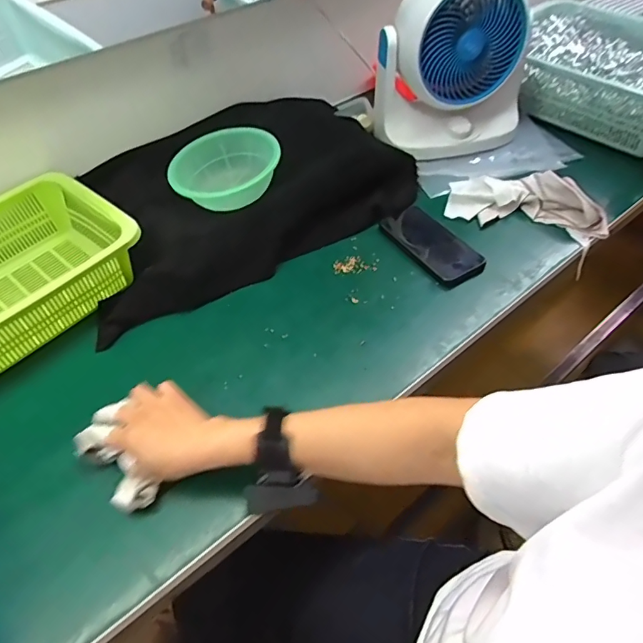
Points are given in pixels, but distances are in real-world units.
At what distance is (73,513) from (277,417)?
22.7cm

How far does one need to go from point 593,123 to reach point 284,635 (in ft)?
3.112

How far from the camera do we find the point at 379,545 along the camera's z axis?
1.978 feet

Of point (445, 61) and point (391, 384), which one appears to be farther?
point (445, 61)

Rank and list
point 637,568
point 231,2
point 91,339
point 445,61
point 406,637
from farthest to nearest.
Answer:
point 231,2, point 445,61, point 91,339, point 406,637, point 637,568

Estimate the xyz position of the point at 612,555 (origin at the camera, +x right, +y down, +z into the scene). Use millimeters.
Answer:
(133, 107, 224)

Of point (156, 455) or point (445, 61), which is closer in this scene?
point (156, 455)

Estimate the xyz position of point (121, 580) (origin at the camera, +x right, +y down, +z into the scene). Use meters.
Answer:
(-0.181, 0.234, 0.442)

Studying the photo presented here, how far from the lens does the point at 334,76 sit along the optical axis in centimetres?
95.3

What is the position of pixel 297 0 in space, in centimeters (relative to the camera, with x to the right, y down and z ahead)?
(-4.1, -54.5, 82.8)

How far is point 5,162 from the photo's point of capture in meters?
0.895

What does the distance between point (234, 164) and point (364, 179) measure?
0.679 feet

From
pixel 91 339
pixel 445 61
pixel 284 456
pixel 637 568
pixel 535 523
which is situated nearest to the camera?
pixel 637 568

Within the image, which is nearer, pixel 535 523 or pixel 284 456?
pixel 535 523

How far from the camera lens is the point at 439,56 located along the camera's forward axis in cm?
75.7

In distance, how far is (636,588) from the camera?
0.705 feet

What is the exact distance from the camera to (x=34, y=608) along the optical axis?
0.431m

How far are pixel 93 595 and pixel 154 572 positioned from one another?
55 millimetres

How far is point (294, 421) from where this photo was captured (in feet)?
1.444

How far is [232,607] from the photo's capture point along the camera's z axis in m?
0.589

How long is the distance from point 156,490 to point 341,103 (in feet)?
2.526

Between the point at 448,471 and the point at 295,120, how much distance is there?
55.4cm

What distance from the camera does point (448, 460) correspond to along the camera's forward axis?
40.2 centimetres
